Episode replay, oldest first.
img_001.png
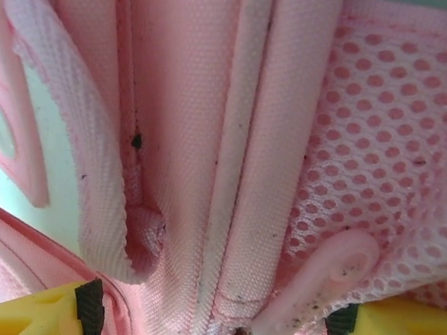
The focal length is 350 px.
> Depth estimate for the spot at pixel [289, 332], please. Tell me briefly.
It's 3.4 in away.
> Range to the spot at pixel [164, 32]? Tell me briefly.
I'd estimate 3.0 in.
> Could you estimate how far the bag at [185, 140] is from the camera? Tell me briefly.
Its depth is about 3.2 in.
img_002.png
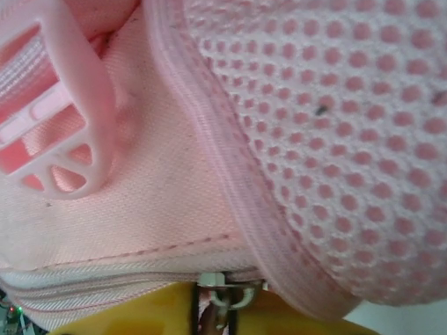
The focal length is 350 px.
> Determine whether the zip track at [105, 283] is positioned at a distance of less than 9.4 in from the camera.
yes
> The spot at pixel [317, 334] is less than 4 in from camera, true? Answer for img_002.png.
yes
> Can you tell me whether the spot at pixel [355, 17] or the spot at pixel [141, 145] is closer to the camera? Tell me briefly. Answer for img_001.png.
The spot at pixel [355, 17] sits closer.
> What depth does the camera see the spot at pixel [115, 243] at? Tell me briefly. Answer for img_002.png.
Its depth is about 3.7 in.
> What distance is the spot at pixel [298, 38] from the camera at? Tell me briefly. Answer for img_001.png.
Looks like 2.6 in.
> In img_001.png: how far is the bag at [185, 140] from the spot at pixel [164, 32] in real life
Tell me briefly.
Estimated: 0.9 in.
